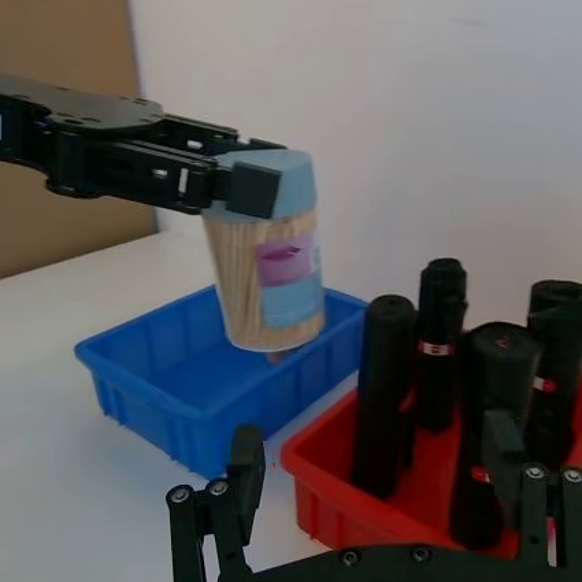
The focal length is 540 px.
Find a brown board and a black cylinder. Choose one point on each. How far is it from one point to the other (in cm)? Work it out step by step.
Brown board: pixel (23, 6), depth ≈ 70.5 cm
Black cylinder: pixel (388, 330), depth ≈ 35.5 cm
Difference in the image plane ≈ 60.2 cm
Depth difference = 70.5 − 35.5 = 35.0 cm
Total distance = √(difference in the image plane² + depth difference²) = √(60.2² + 35.0²) = 69.6 cm
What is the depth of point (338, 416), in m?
0.412
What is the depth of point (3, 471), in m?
0.441
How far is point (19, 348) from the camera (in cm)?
59.8
